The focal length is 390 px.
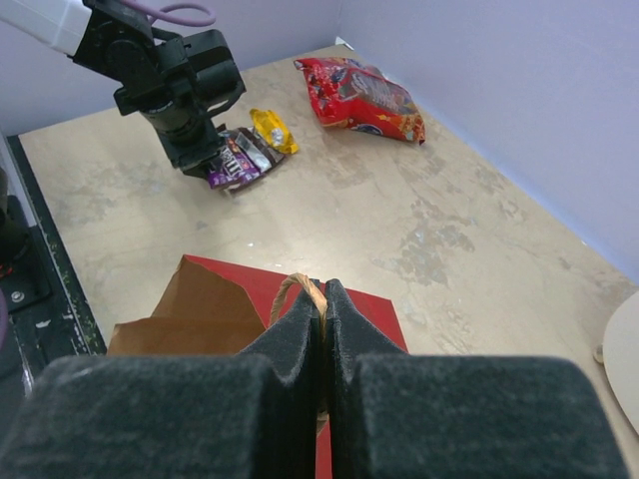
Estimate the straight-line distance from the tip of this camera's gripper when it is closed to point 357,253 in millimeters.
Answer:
446

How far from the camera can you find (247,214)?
616mm

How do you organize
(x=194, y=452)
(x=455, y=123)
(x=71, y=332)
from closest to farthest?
(x=194, y=452), (x=71, y=332), (x=455, y=123)

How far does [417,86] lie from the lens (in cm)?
82.8

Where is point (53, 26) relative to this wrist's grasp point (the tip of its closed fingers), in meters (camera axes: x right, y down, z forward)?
(-0.228, -0.199, 0.175)

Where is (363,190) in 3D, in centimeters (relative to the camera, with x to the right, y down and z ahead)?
(6.4, -9.3, 66.9)

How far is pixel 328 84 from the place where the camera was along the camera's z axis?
71.3 cm

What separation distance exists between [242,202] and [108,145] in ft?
0.875

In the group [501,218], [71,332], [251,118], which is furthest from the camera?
[251,118]

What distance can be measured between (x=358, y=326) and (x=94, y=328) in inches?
19.82

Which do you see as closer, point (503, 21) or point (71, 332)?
point (71, 332)

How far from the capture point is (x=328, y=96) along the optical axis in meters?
0.717

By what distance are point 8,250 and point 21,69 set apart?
0.330 m

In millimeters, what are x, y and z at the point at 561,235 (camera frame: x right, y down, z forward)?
(398, -16, 656)

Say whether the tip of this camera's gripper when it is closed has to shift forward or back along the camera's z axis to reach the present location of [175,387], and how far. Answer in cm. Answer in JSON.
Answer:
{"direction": "back", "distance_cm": 11.7}

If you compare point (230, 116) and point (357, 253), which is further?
point (230, 116)

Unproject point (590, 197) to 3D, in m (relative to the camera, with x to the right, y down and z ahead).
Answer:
(0.430, -0.078, 0.630)

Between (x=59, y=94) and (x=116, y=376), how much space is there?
83.9 centimetres

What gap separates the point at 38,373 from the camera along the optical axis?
44.7cm

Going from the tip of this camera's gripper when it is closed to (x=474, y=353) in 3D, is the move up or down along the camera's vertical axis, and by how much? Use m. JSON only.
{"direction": "down", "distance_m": 0.130}

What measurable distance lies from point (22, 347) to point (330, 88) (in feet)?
1.981

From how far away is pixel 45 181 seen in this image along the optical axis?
0.613 m

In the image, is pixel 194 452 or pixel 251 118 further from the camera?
pixel 251 118

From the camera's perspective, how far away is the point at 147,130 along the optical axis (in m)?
0.700

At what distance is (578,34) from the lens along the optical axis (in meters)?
0.556

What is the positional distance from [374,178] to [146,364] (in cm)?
67.3

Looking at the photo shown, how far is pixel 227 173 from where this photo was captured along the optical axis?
632 mm
